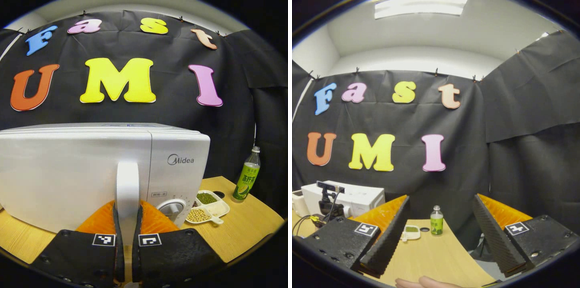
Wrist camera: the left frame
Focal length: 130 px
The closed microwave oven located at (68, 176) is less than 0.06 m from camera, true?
No
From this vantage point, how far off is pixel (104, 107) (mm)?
I'd say 513 mm.
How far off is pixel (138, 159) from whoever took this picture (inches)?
Depth: 5.3 in.
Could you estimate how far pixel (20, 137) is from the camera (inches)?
Pixel (20, 137) sits about 4.2 in away.
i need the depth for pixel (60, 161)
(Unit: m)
Around 0.124 m.
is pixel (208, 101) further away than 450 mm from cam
Yes
